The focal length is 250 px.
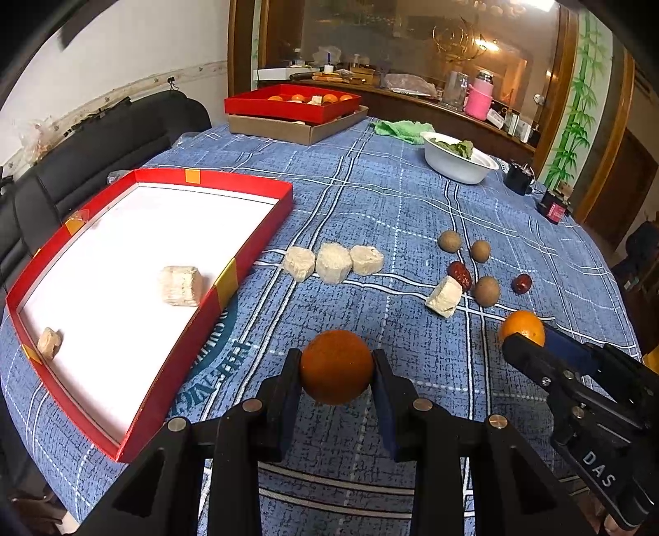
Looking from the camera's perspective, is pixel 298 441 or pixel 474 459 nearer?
pixel 474 459

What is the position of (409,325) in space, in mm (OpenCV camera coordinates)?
(55, 24, 172)

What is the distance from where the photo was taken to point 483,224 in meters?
0.283

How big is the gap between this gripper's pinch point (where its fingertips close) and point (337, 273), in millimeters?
72

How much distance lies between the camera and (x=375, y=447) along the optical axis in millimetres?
118

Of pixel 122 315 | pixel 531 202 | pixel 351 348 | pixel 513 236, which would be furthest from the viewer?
pixel 531 202

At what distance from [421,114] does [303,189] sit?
681mm

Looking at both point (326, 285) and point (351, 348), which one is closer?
point (351, 348)

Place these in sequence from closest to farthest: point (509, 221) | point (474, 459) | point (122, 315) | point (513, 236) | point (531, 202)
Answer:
point (474, 459) < point (122, 315) < point (513, 236) < point (509, 221) < point (531, 202)

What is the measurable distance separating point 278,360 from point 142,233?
200 mm

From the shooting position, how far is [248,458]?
0.182 ft

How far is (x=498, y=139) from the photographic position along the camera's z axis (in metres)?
0.581

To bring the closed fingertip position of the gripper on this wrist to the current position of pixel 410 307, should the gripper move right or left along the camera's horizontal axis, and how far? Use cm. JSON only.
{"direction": "right", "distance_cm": 5.9}

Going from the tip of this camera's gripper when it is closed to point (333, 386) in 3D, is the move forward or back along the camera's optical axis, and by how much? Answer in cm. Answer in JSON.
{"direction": "back", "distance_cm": 3.1}

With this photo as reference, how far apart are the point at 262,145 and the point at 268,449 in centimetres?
45.2

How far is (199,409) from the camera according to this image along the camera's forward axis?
121 millimetres

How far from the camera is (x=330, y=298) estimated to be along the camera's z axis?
0.592ft

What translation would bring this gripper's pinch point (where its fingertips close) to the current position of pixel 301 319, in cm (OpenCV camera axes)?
(-1.9, -1.7, 3.7)

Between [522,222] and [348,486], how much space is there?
0.416 metres

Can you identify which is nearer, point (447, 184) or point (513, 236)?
point (513, 236)

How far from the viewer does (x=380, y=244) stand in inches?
8.89

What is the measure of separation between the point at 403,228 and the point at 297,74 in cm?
97.3

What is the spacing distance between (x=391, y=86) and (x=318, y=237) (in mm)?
947

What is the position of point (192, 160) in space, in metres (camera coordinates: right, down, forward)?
(-0.228, -0.217, 0.330)

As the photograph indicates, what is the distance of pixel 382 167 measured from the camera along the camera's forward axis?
0.331 meters

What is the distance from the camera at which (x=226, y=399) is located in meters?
0.128

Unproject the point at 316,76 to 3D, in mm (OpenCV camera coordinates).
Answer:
(-59, -856, 737)
